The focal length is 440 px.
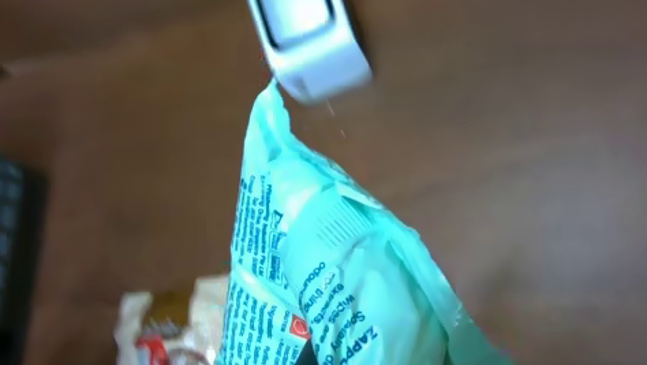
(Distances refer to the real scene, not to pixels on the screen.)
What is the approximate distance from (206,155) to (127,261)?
0.528 ft

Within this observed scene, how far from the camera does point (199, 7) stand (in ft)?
1.970

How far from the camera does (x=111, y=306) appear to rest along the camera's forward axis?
1.776ft

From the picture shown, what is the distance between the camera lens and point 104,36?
2.245ft

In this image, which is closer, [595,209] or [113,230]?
[595,209]

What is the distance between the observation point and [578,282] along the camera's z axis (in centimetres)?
31.9

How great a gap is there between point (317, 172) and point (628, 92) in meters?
0.352

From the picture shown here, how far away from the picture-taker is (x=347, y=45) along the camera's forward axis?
1.346 feet

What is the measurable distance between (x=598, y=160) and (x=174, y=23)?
54.3 centimetres

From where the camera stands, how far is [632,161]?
0.322 m

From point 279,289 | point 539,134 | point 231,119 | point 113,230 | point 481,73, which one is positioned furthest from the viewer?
point 113,230

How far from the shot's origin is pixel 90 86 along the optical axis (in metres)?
0.672

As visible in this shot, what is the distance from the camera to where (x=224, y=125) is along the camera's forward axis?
0.531 m

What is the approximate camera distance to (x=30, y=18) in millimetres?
669

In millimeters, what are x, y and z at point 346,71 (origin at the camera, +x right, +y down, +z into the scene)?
(24, -108, 440)

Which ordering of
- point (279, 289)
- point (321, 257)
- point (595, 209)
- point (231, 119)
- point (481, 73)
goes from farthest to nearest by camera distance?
1. point (231, 119)
2. point (481, 73)
3. point (595, 209)
4. point (279, 289)
5. point (321, 257)

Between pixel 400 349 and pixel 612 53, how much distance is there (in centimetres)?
38.5

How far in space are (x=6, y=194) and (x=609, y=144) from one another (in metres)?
0.676

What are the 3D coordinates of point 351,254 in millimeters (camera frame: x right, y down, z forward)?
(5, 14, 82)

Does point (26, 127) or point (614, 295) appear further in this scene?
point (26, 127)

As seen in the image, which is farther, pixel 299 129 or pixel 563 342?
pixel 299 129

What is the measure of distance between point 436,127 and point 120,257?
0.404 m

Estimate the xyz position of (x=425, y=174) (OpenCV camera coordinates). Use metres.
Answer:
(0.094, -0.007, 0.400)
